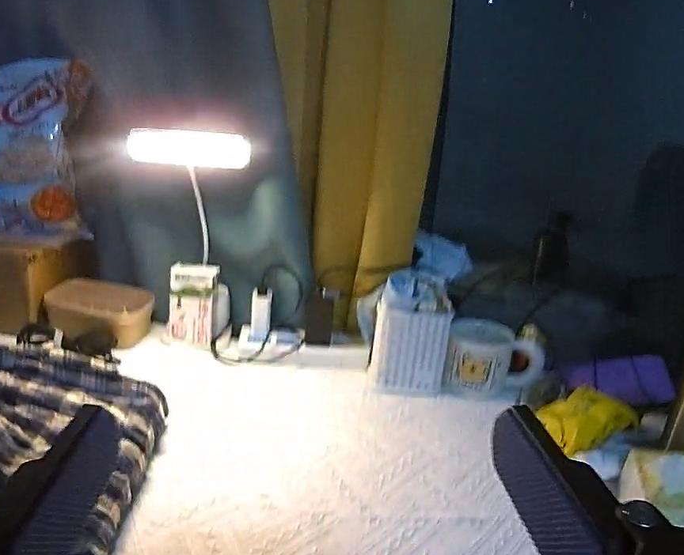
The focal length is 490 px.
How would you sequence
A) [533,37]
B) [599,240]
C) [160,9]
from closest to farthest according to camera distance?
[160,9]
[533,37]
[599,240]

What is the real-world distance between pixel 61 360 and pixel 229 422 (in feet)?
0.657

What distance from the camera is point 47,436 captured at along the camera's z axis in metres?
0.356

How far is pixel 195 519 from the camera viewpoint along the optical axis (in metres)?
0.367

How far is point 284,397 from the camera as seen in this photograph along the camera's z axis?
59.1 cm

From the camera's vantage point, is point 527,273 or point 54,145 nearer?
point 54,145

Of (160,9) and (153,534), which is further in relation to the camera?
(160,9)

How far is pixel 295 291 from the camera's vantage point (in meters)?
0.697

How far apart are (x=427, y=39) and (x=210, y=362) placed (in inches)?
20.08

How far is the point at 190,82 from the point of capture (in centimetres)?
60.2

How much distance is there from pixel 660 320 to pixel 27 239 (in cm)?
108.4

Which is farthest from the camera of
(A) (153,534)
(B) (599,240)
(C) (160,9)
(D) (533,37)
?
(B) (599,240)

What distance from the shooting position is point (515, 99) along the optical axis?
720 millimetres

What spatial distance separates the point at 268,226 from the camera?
65.1 centimetres

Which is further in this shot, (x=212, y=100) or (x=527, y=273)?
(x=527, y=273)

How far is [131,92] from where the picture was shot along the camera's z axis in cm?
61.6

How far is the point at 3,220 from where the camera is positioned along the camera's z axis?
617 millimetres

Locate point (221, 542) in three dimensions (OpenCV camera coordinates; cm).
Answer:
(-9.6, 21.8, 34.8)

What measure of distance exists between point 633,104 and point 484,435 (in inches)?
26.47

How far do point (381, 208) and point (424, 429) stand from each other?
28.9 centimetres

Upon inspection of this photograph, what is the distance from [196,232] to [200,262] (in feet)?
0.169

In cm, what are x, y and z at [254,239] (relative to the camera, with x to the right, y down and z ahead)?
(-12.1, -5.3, 66.7)

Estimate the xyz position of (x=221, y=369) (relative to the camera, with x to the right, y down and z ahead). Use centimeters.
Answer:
(-16.2, 12.5, 63.7)
